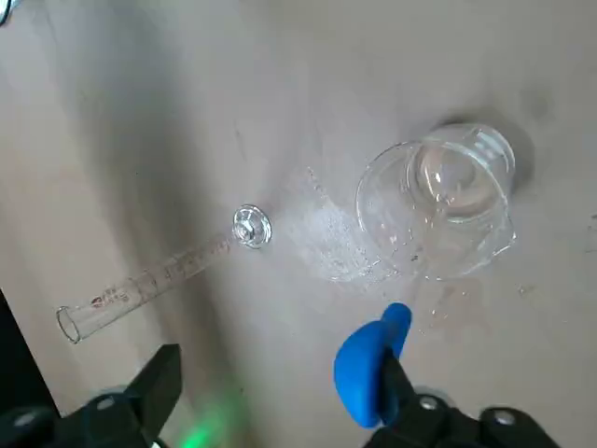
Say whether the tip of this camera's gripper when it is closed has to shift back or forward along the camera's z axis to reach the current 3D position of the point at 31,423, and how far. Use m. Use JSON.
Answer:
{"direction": "back", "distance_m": 0.064}

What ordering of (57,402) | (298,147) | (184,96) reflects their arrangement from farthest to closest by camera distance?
(57,402), (184,96), (298,147)

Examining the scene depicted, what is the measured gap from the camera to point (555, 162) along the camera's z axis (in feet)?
0.91

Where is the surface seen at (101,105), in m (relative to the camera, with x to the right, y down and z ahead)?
(-0.309, -0.188, 0.558)

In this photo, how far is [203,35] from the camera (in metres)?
0.41

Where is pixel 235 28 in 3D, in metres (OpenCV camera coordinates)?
(-0.069, -0.211, 0.385)

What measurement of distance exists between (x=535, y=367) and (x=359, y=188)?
0.24 metres

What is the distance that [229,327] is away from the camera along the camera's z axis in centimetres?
57.4

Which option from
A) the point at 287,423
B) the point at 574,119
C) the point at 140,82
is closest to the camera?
the point at 574,119

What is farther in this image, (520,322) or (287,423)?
(287,423)

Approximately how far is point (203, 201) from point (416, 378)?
353 millimetres

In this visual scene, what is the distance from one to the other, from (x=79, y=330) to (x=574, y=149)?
0.41 meters

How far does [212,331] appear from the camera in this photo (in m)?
0.60

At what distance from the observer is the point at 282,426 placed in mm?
587

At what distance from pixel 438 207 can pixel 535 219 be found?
0.08m

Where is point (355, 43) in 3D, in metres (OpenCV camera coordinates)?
(0.051, -0.164, 0.324)

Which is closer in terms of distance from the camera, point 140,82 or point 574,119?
point 574,119

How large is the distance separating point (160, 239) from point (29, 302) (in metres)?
0.78

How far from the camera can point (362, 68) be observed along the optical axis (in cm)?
32.9

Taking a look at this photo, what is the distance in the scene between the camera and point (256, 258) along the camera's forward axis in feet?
1.60

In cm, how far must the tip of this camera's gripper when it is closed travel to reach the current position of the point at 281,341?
38.0

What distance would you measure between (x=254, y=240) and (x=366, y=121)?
0.22 metres

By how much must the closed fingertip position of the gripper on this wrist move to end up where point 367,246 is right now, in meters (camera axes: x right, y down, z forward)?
(0.082, -0.032, 0.233)

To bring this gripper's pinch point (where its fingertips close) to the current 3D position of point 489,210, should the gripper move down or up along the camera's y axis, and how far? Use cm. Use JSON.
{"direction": "up", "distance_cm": 6.8}

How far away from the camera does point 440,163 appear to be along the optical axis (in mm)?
316

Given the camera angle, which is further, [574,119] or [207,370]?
[207,370]

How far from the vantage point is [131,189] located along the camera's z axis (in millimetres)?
590
